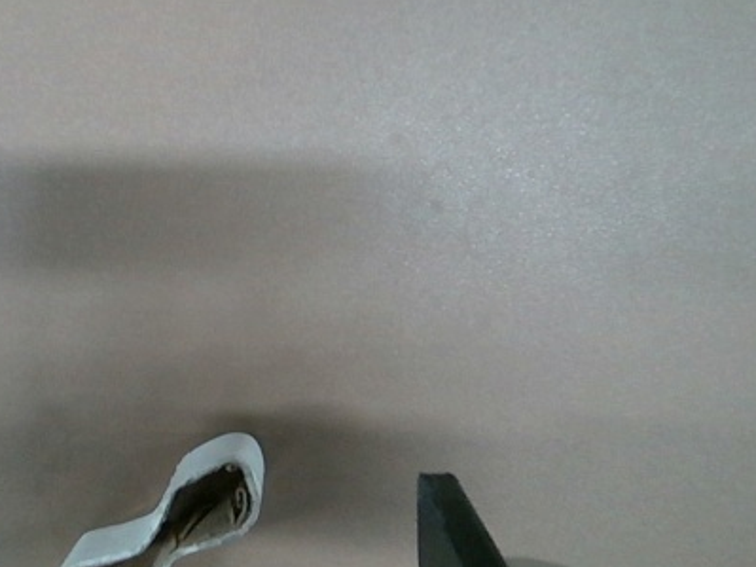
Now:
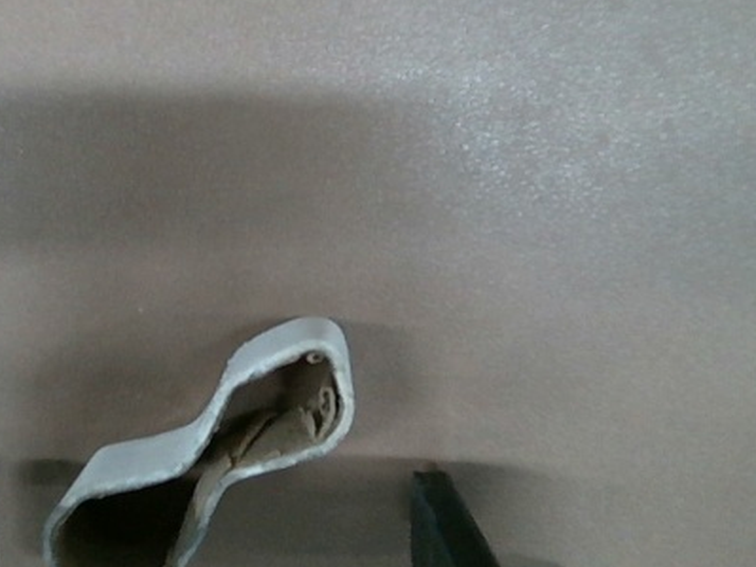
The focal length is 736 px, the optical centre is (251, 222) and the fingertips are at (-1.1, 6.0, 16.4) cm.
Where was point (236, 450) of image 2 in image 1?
[181, 533]
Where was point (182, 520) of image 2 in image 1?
out of view
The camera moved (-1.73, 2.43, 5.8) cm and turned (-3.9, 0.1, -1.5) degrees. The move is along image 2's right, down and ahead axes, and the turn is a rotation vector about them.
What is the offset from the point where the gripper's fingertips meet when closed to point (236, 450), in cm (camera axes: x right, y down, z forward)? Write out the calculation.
Same point in image 1: (181, 533)
Lens distortion: small
Without the rotation = (181, 533) rotated by (3.9, -0.1, 1.5) degrees = (174, 474)
Parallax in x = 174 - 236 = -62 px
Pixels from centre = 174 - 251 = -77 px
Depth = (focal length * move right - pixels from centre * move ahead) / parallax = (736 * (-1.73) - (-77) * 5.8) / (-62) = (-1273.28 - (-446.6)) / (-62) = -826.68 / (-62) = 13.3 cm
Right of the camera = (x - centre x) * depth / focal length = (236 - 251) * 13.3 / 736 = -0.3 cm
Down from the camera = (y - centre y) * depth / focal length = (450 - 222) * 13.3 / 736 = 4.1 cm
Offset = (right, down, depth) - fingertips = (-0.3, 4.1, 13.3) - (-1.1, 6.0, 16.4) = (0.8, -1.9, -3.1) cm
Between the fingers? no
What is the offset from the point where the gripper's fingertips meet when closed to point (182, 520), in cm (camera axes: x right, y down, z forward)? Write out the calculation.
Same point in image 1: out of view, so can't triangulate
Depth: about 14.5 cm
Right of the camera = (x - centre x) * depth / focal length = (182 - 251) * 14.5 / 736 = -1.4 cm
Down from the camera = (y - centre y) * depth / focal length = (520 - 222) * 14.5 / 736 = 5.9 cm
Offset = (right, down, depth) - fingertips = (-1.4, 5.9, 14.5) - (-1.1, 6.0, 16.4) = (-0.3, -0.1, -1.9) cm
Between the fingers? yes
